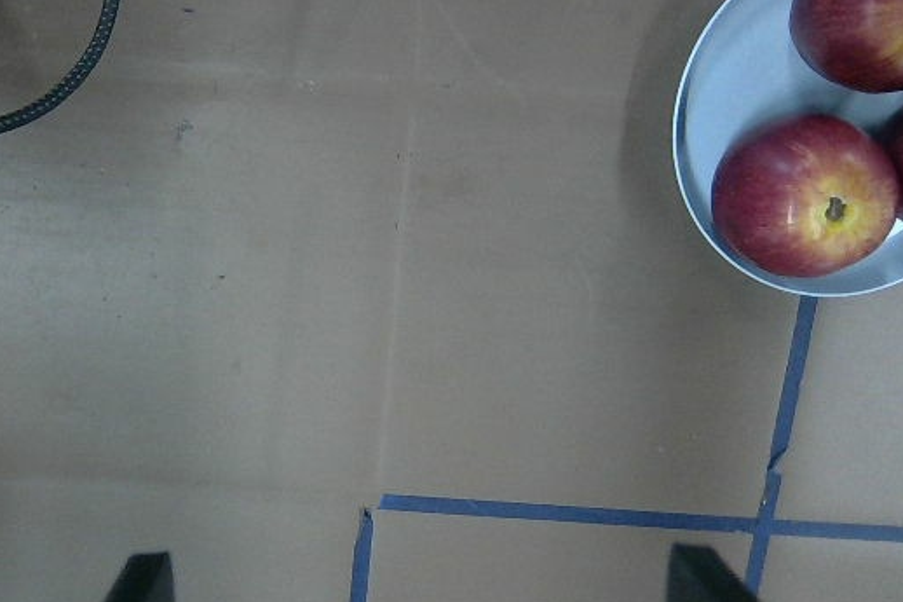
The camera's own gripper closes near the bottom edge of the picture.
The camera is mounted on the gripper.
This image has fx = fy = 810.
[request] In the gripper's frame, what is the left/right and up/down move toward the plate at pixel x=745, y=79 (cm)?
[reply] 19 centimetres to the right, 14 centimetres up
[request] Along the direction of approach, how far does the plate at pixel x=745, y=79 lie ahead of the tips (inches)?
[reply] 11 inches
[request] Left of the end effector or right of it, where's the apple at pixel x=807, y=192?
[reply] right
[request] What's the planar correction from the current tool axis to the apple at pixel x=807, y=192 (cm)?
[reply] 19 centimetres to the right, 8 centimetres up
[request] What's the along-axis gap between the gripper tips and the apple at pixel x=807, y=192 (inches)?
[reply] 8 inches
